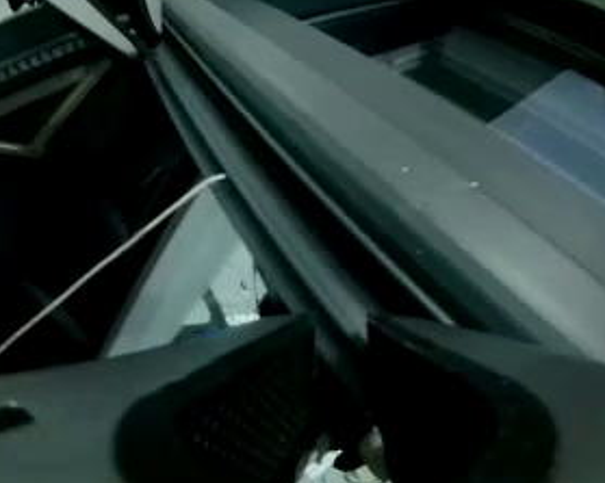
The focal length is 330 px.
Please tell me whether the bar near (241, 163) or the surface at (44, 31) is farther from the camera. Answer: the surface at (44, 31)
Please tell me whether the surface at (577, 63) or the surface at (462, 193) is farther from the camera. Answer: the surface at (577, 63)
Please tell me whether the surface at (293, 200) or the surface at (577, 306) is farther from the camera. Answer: the surface at (293, 200)
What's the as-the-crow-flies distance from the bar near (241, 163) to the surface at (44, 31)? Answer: 0.394 m
